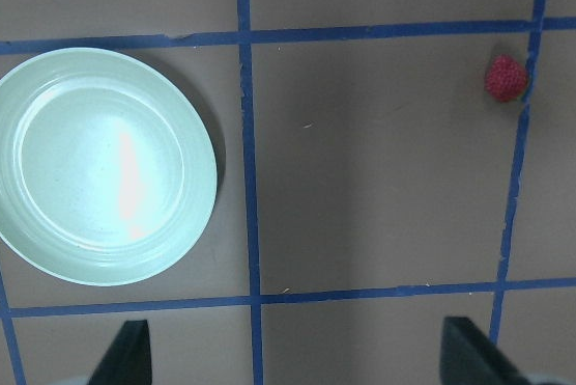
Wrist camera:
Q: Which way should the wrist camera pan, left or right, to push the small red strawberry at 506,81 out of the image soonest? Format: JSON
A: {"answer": "left"}
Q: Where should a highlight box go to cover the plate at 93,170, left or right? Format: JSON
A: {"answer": "left"}
